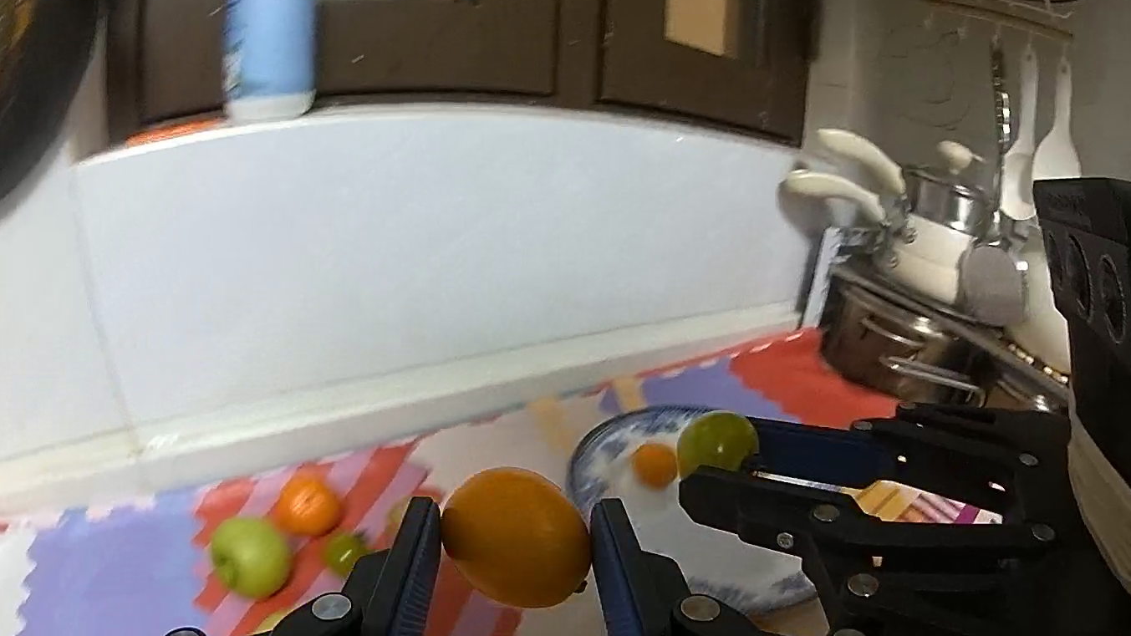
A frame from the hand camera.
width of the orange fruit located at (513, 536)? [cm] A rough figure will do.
3cm

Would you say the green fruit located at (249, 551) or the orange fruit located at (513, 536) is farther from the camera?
The green fruit

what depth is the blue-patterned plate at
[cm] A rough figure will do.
28cm

